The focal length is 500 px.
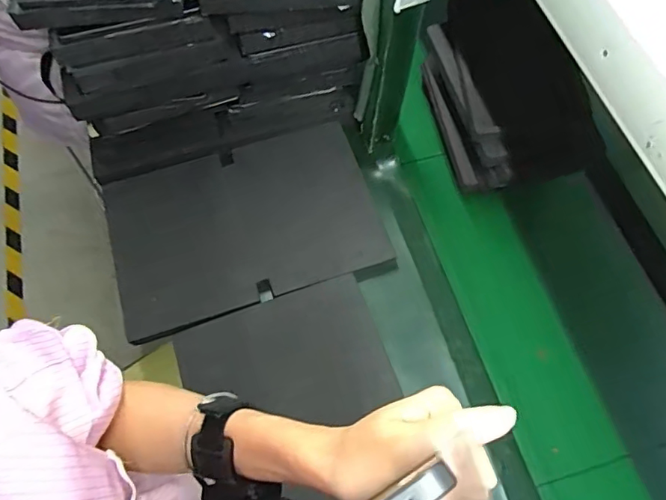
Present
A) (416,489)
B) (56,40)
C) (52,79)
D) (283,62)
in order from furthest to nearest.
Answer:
1. (52,79)
2. (283,62)
3. (56,40)
4. (416,489)

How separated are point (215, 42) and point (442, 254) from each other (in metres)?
0.469

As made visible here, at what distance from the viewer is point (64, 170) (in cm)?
194.2

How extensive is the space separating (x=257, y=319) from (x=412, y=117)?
0.425m

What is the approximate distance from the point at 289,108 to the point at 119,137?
0.874 feet

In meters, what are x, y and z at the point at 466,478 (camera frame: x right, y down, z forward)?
(0.065, 0.111, 0.244)

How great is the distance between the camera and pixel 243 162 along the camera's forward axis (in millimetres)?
807

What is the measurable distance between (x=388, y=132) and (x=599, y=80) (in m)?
0.459

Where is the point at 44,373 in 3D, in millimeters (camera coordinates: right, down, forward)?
(-184, 79, 322)

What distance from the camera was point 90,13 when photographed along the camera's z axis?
58.1cm

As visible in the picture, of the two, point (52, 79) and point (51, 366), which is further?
point (52, 79)

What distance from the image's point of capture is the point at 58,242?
1.790 meters

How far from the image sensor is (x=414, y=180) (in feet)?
2.789

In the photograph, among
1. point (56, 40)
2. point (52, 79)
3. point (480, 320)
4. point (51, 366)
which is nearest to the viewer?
point (51, 366)

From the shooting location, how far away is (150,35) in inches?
24.09

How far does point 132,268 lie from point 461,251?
51.0 cm

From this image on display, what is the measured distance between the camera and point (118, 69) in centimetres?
63.9

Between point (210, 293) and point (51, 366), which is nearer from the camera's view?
point (51, 366)

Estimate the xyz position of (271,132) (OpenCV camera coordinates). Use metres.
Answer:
(-0.102, -0.193, 0.830)

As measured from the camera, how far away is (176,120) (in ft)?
2.510

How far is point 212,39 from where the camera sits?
2.049 ft

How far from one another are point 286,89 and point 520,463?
60.9 centimetres

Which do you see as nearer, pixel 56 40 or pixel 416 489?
pixel 416 489
